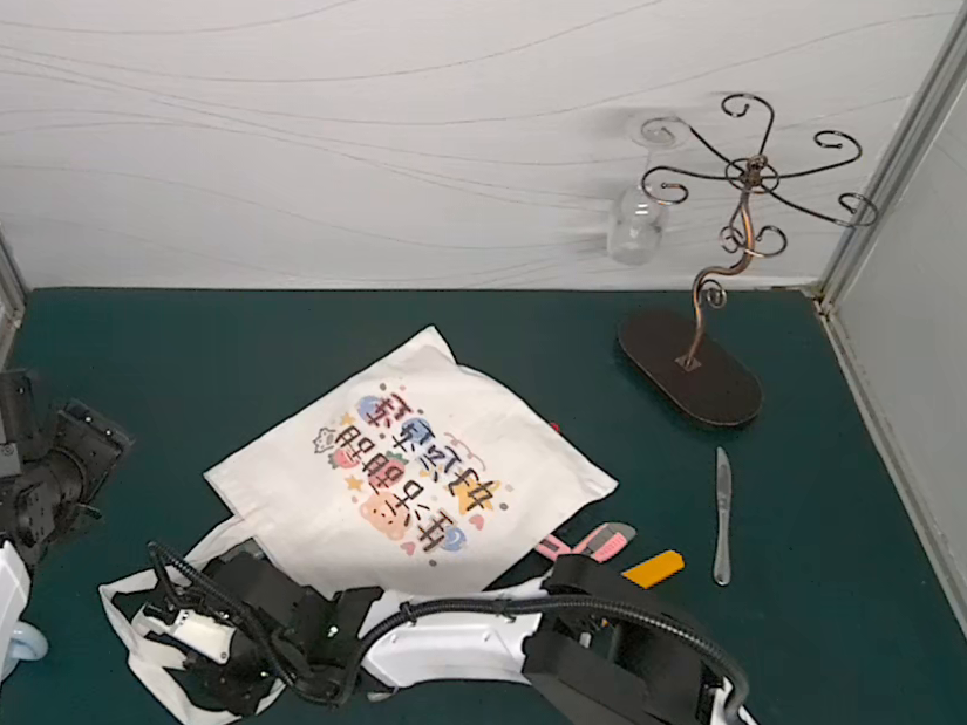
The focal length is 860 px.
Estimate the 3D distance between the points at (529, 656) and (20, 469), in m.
0.370
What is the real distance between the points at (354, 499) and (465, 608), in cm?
39.1
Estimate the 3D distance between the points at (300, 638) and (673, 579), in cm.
45.1
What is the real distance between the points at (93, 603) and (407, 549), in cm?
34.5
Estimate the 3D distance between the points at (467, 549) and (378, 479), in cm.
13.5
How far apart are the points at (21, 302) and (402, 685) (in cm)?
85.8
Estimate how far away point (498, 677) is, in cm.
57.9
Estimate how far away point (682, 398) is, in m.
1.104
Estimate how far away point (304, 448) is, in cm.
105.6
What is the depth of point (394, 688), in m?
0.675
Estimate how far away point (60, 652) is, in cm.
88.1
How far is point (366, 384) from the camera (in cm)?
111.4
